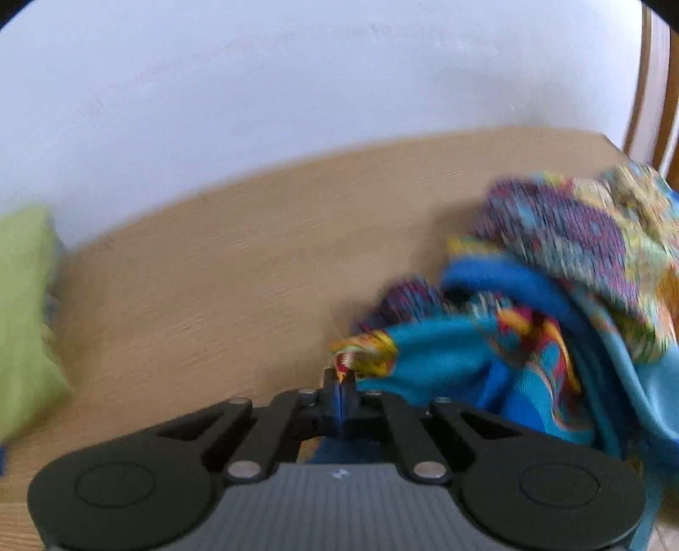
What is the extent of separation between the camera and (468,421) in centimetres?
8.4

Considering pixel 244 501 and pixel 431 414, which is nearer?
pixel 244 501

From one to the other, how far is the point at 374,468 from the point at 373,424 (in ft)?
0.118

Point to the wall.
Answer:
[297,106]

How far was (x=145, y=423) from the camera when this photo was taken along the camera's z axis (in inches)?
7.93

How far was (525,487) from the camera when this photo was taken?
0.047 m

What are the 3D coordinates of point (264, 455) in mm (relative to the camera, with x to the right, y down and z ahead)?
(-17, 35, 64)

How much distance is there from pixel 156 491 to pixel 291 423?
1.75 inches

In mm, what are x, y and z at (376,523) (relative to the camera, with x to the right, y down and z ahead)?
(6, 38, 44)

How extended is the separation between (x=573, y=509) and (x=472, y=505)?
0.85 inches

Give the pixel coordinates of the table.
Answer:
[221,271]

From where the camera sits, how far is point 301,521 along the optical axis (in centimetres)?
4.4

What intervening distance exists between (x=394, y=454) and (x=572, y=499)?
0.044 meters

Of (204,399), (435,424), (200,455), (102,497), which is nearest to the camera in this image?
(102,497)

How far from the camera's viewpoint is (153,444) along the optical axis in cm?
6.1

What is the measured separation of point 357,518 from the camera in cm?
4.5

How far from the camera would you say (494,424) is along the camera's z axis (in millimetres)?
77

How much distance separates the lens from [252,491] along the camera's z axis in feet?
0.169

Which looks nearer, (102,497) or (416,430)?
(102,497)
